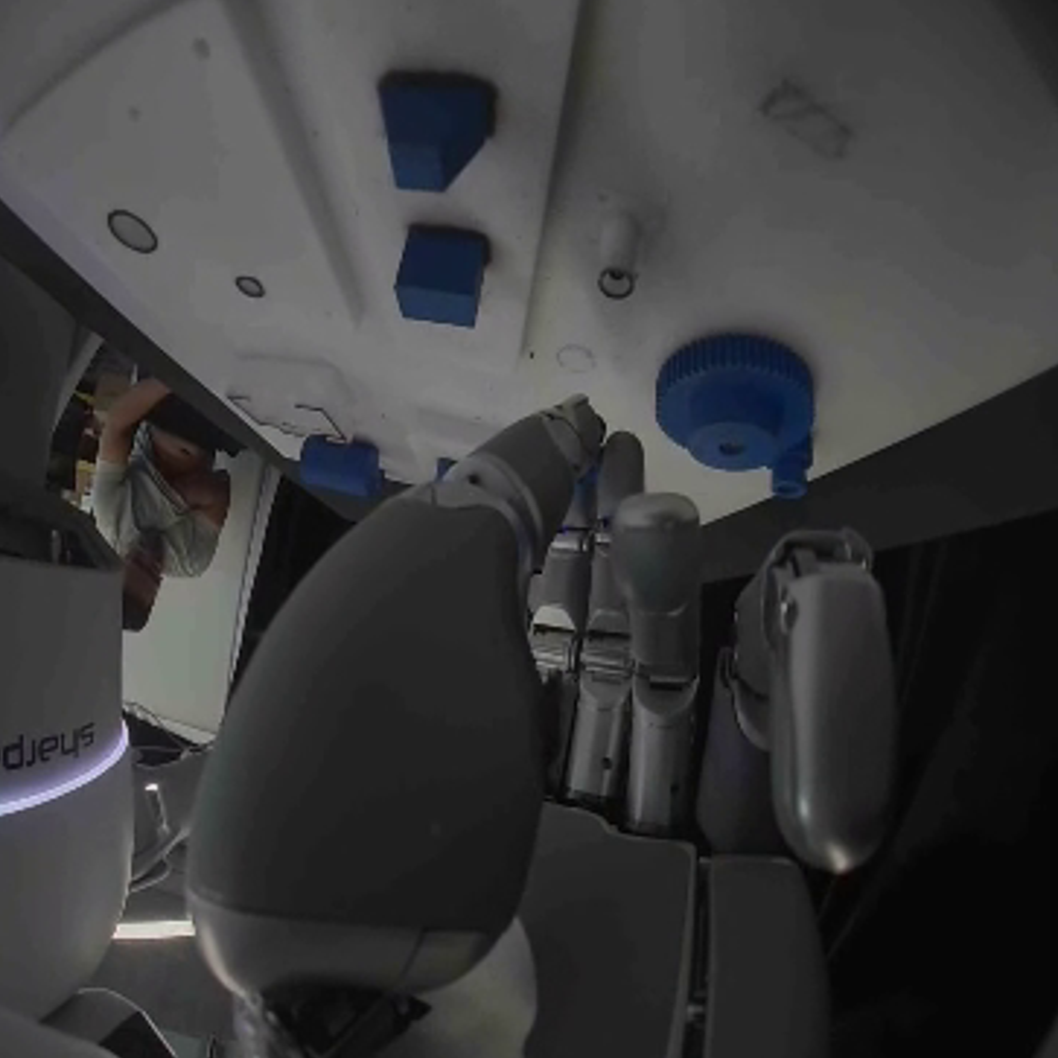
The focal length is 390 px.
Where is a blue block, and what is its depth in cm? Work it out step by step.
Pixel: (438, 272)
Opposite edges: (435, 322), (447, 233)
Apparent size = √((447 − 435)² + (322 − 233)²) = 90 px
Actual size ≈ 2.0 cm
Depth = focal length × actual size / apparent size = 390 × 2.0 / 90 = 8.7 cm
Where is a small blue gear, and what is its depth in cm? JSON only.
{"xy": [741, 403], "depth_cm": 10.3}
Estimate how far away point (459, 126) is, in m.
0.053
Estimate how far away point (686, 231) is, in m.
0.076
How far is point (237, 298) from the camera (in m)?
0.124
